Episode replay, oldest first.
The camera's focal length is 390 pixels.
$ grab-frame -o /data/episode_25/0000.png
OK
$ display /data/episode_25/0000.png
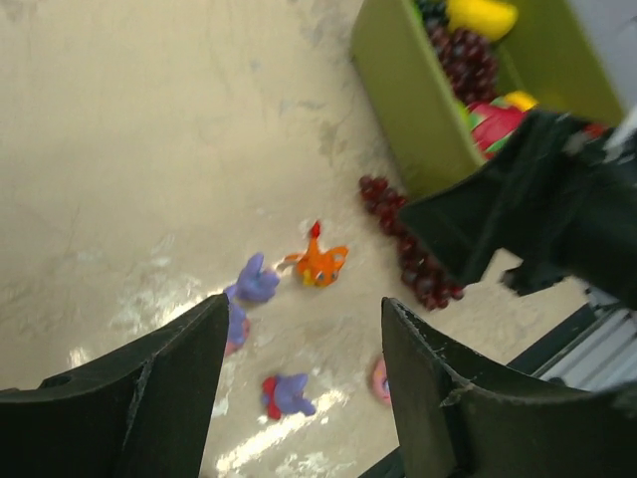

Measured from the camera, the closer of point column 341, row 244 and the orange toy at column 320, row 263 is the orange toy at column 320, row 263.
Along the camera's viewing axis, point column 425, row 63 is 417 millimeters out.
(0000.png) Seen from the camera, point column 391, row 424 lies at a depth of 458 millimeters.
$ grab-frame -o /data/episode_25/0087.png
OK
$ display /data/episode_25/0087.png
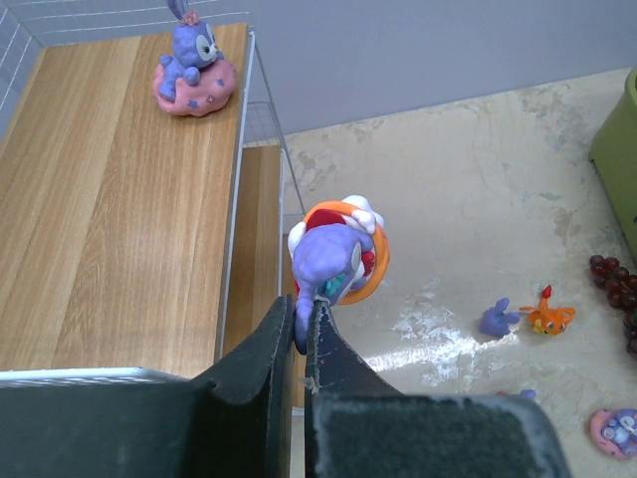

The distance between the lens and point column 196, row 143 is 275 millimeters.
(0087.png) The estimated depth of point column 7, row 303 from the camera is 235 millimeters.
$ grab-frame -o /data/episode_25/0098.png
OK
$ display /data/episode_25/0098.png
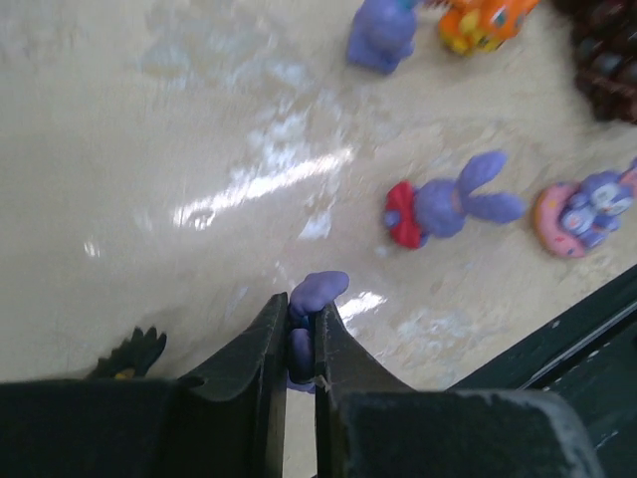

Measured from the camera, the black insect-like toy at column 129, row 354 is 185 millimeters away.
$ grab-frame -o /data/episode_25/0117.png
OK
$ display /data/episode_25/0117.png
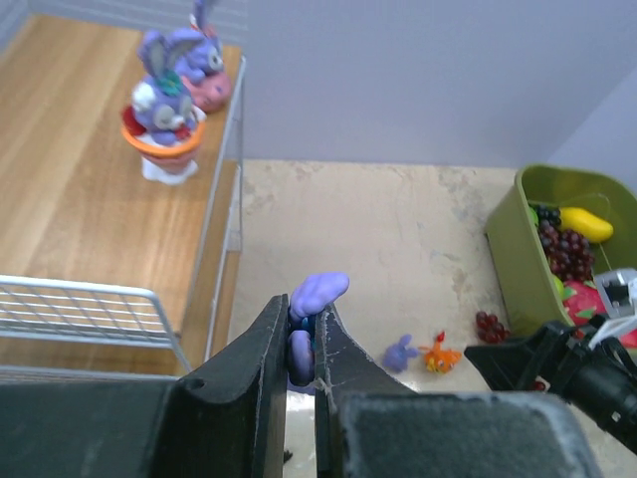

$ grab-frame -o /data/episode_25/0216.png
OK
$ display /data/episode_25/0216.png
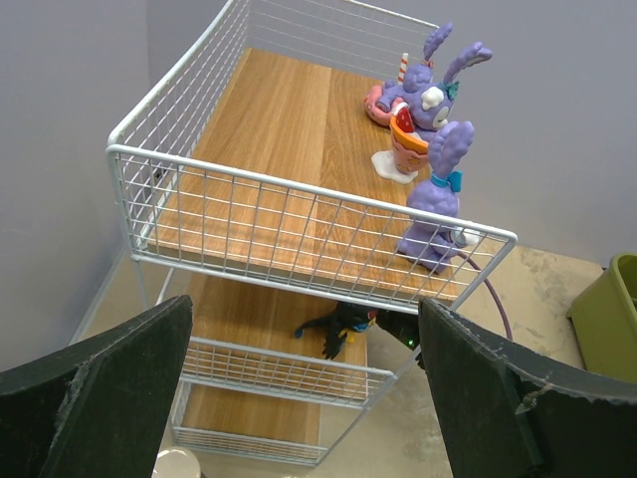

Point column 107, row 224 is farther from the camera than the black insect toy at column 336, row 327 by 273 millimeters.
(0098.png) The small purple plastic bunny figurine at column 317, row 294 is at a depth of 124 millimeters.
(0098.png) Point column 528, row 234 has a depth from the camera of 304 millimeters.
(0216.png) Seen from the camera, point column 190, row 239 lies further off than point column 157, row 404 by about 107 millimeters.
